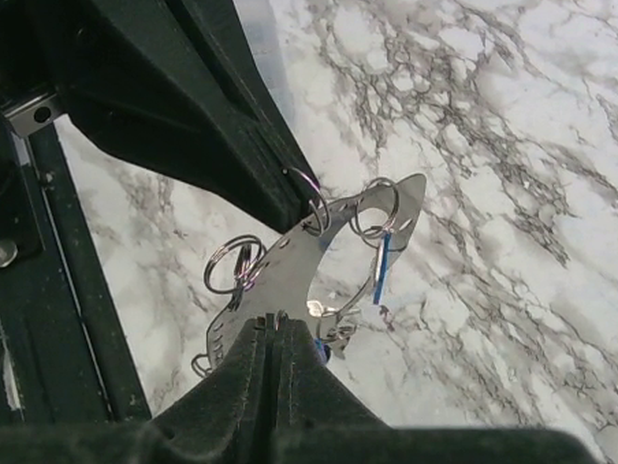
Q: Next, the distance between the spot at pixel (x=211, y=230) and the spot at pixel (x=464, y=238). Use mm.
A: 234
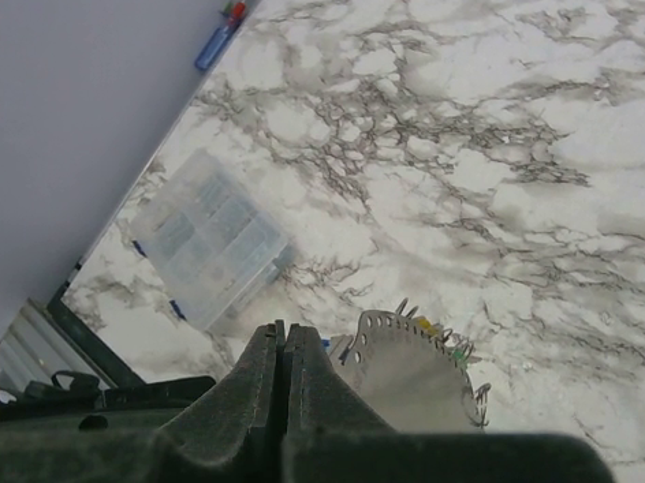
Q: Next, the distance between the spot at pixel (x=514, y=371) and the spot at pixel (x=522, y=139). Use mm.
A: 218
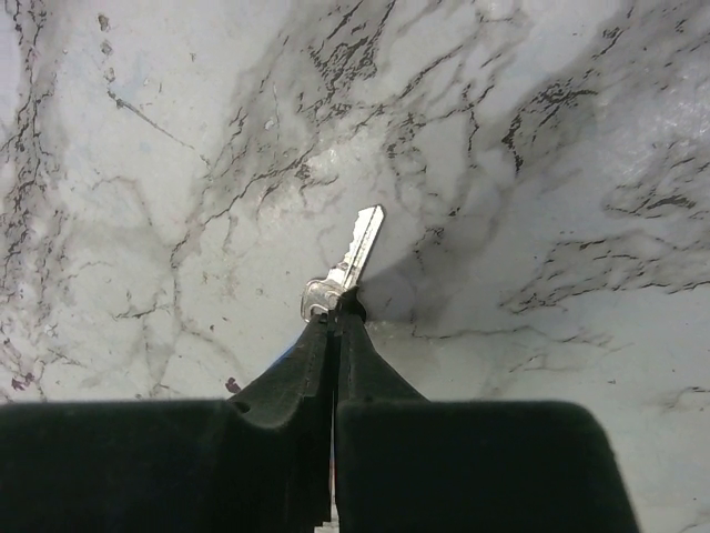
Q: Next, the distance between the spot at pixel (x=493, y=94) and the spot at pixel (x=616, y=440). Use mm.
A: 120
